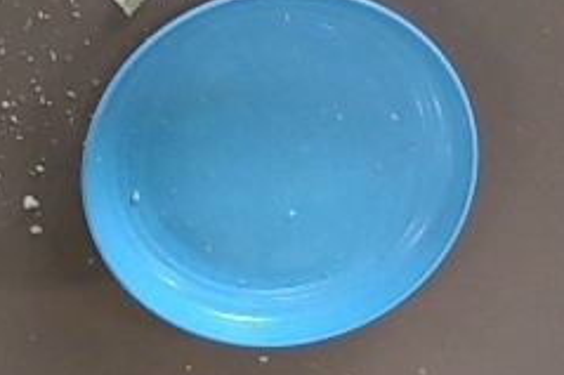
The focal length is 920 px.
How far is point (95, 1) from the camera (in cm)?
43.1
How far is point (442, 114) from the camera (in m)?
0.455
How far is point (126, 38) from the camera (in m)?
0.440
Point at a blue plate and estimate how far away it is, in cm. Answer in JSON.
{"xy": [279, 152], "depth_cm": 46.8}
